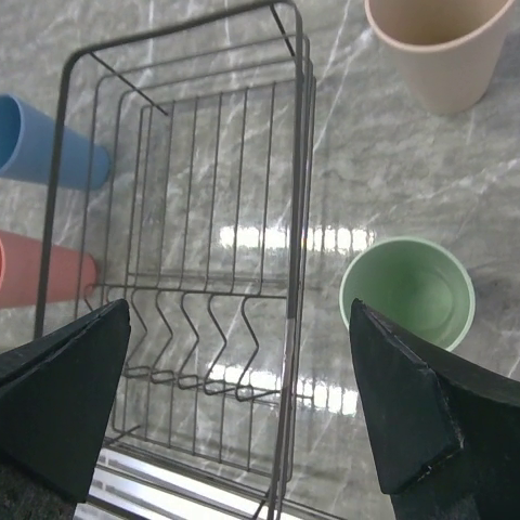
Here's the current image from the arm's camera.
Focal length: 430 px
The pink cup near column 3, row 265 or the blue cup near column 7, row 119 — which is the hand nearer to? Of the pink cup near column 3, row 265 and the blue cup near column 7, row 119, the fingers are closer to the pink cup.
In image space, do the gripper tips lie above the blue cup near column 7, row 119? No.
